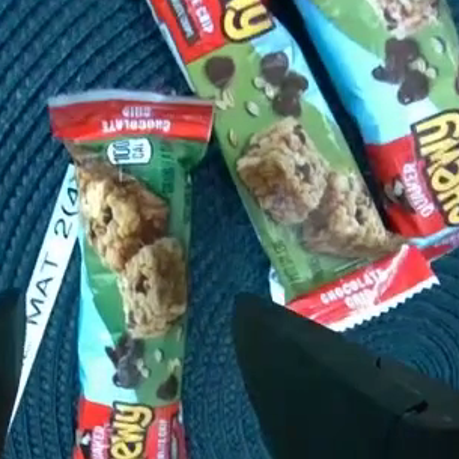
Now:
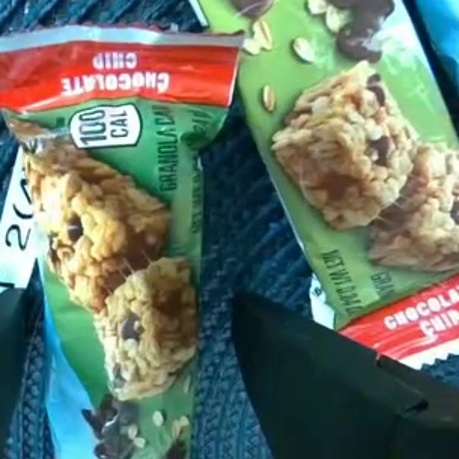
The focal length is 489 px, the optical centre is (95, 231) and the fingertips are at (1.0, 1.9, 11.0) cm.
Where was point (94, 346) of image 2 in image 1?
[116, 298]
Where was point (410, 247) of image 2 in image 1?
[330, 239]
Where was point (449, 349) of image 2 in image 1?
[363, 317]
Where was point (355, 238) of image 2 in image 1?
[293, 232]
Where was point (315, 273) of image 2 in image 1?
[270, 258]
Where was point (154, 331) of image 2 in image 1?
[157, 289]
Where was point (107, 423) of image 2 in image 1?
[122, 357]
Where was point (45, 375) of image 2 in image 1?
[79, 323]
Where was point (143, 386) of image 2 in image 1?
[148, 328]
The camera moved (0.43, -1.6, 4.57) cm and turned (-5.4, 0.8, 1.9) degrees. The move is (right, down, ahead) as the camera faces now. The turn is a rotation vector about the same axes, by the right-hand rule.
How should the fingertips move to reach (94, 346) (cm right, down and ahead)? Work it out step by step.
In image 1: (116, 298)
Lens distortion: small
Corrected for the turn = (116, 298) rotated by (5.4, -0.8, -1.9) degrees = (110, 251)
Shift in y = 251 - 346 = -95 px
Pixels from centre = 251 - 231 = 20 px
Depth = (focal length · move down - pixels from centre · move ahead) / shift = (489 · (-1.6) - 20 · 4.57) / (-95) = (-782.4 - 91.4) / (-95) = -873.8 / (-95) = 9.2 cm
Right of the camera = (x - centre x) · depth / focal length = (94 - 95) · 9.2 / 489 = 0.0 cm
Down from the camera = (y - centre y) · depth / focal length = (346 - 231) · 9.2 / 489 = 2.2 cm
From the fingertips = (right, down, depth) - fingertips = (0.0, 2.2, 9.2) - (1.0, 1.9, 11.0) = (-1.0, 0.3, -1.8) cm
If I closed now, would that point be between the fingertips? yes
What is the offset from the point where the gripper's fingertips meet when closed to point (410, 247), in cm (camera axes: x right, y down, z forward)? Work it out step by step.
In image 1: (330, 239)
Lens distortion: small
Corrected for the turn = (330, 239) rotated by (5.4, -0.8, -1.9) degrees = (322, 185)
Shift in x = 322 - 410 = -88 px
Pixels from centre = 322 - 95 = 227 px
Depth = (focal length · move right - pixels from centre · move ahead) / shift = (489 · 0.43 - 227 · 4.57) / (-88) = (210.27 - 1037.39) / (-88) = -827.12 / (-88) = 9.4 cm
Right of the camera = (x - centre x) · depth / focal length = (410 - 95) · 9.4 / 489 = 6.1 cm
Down from the camera = (y - centre y) · depth / focal length = (247 - 231) · 9.4 / 489 = 0.3 cm
From the fingertips = (right, down, depth) - fingertips = (6.1, 0.3, 9.4) - (1.0, 1.9, 11.0) = (5.1, -1.6, -1.6) cm
If I closed now, would that point be between the fingertips? no
